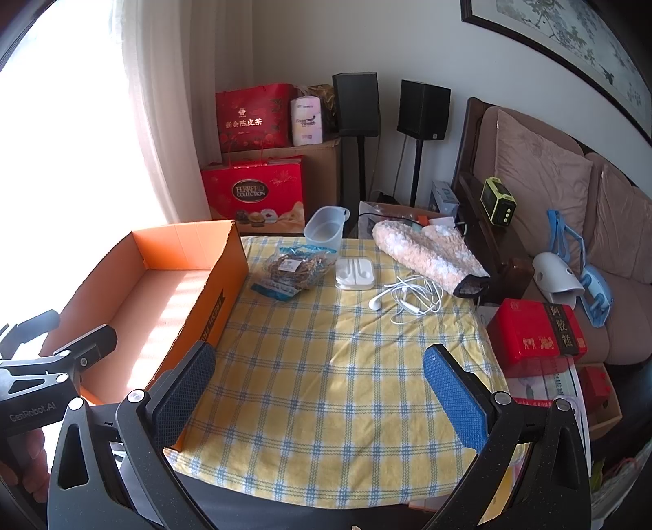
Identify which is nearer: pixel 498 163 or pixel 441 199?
pixel 498 163

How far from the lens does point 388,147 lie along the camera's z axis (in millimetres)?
938

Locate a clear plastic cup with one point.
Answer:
[326,228]

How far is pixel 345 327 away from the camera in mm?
310

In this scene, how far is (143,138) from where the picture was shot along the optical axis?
1.177 ft

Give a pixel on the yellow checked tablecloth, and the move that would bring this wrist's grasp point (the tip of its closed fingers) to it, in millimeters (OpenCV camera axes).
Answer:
[334, 367], offset (16, 72, 140)

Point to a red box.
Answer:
[538,332]

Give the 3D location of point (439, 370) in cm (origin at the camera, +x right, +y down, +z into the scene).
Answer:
(4.8, 4.0, 8.7)

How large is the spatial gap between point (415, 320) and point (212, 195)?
68.8cm

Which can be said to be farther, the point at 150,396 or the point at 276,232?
the point at 276,232

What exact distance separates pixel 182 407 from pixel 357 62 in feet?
3.625

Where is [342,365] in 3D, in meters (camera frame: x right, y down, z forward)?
(0.026, 0.108, 0.271)

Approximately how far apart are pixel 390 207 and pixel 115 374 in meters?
0.840

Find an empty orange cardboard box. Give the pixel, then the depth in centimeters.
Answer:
(163, 281), 38.6 centimeters

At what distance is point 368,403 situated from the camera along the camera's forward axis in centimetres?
23.3

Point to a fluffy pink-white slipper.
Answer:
(432,253)

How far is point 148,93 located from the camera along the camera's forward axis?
32.5 centimetres

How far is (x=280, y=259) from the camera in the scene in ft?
1.244

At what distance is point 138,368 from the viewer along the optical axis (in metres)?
0.256

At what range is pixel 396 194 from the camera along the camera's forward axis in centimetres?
107.0

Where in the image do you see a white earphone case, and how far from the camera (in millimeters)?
(355,274), 370 millimeters

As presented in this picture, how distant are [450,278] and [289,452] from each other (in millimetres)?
275

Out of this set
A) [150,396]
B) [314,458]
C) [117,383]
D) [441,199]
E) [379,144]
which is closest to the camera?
[150,396]
